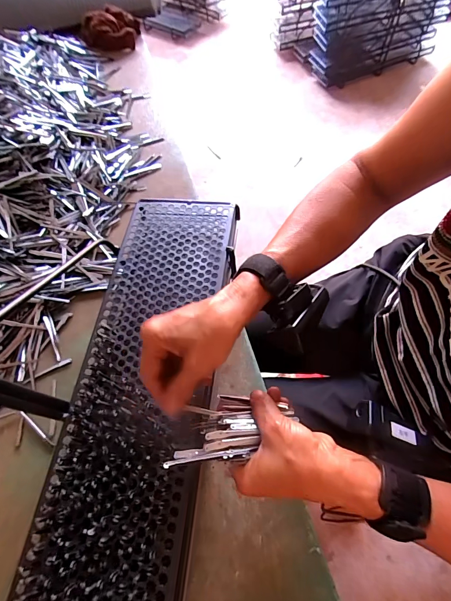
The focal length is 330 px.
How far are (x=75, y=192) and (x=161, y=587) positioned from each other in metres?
0.526

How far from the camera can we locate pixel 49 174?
546 millimetres

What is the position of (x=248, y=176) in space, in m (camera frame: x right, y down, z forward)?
(0.094, -0.504, 1.354)

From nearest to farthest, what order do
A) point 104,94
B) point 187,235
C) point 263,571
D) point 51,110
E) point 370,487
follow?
point 370,487
point 263,571
point 187,235
point 51,110
point 104,94

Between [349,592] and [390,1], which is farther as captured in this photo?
[390,1]

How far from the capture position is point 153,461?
12.72 inches

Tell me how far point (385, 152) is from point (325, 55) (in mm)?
1420

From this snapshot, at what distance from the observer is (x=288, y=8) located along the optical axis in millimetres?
1510

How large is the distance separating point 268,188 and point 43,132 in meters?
0.933

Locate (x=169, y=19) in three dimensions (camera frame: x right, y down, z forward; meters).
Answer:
(-0.275, -1.392, 1.646)

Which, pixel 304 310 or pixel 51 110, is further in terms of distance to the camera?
pixel 51 110

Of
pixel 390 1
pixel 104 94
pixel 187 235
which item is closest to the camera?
pixel 187 235

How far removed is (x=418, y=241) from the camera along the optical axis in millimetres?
484

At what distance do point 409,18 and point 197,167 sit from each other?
111.8cm

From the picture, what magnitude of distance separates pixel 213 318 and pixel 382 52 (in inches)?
69.99

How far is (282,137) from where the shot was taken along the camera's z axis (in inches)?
56.91

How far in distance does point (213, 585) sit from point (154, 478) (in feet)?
0.417

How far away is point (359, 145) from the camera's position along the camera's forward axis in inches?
56.83

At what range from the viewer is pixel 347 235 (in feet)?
1.137

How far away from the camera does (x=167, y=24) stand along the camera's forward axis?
164.2cm

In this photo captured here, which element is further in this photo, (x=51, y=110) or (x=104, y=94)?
(x=104, y=94)

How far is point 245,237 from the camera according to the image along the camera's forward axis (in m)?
1.199

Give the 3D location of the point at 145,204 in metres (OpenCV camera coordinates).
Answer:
(-0.115, -0.138, 0.480)
